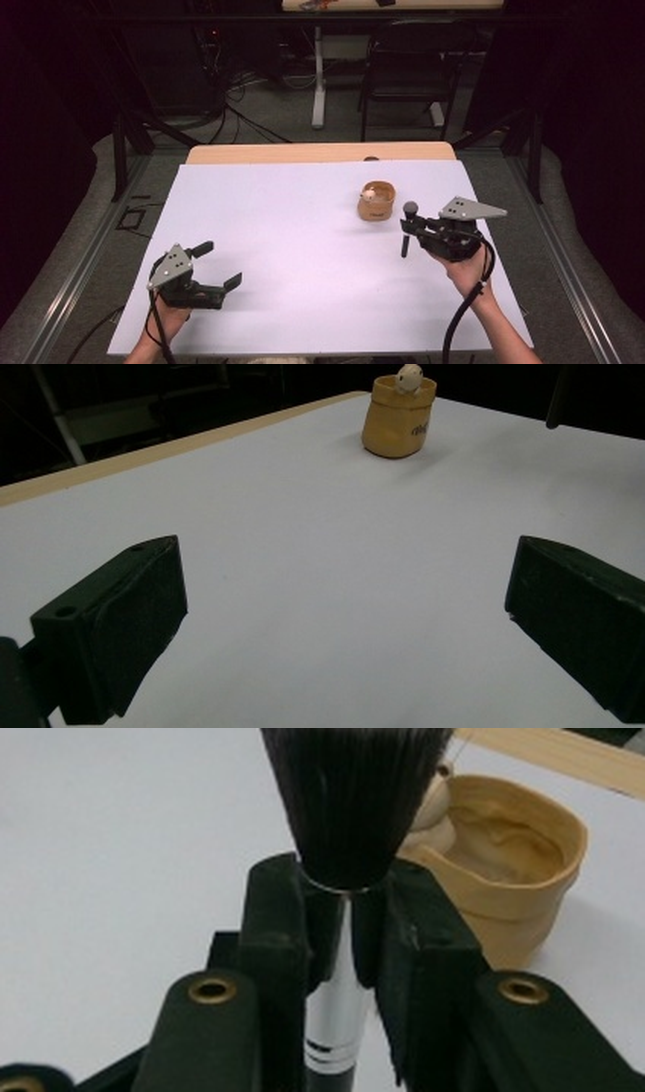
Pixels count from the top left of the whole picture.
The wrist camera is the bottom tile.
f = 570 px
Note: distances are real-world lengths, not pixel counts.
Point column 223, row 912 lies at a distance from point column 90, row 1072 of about 106 millimetres.
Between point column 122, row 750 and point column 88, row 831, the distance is 100 millimetres.
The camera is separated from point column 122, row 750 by 430 millimetres.
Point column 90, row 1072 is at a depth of 251 millimetres.
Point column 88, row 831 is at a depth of 363 millimetres.
